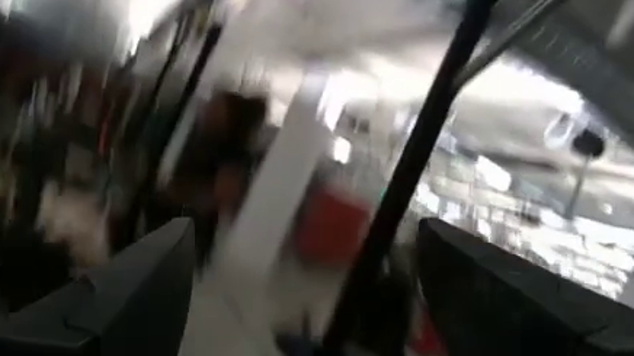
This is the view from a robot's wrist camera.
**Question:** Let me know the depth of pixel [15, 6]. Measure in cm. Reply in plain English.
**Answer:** Pixel [15, 6] sits 407.2 cm from the camera.

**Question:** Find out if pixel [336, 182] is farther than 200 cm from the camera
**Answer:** Yep

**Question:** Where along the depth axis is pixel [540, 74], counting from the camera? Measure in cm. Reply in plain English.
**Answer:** The distance between the lens and pixel [540, 74] is 304.8 cm.

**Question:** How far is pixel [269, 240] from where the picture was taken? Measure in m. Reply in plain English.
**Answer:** Pixel [269, 240] has a depth from the camera of 5.122 m.

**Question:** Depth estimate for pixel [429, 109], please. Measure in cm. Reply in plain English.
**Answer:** Pixel [429, 109] sits 78.7 cm from the camera.

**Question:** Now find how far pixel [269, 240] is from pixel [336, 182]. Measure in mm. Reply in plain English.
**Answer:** The segment joining pixel [336, 182] and pixel [269, 240] has a length of 962 mm.

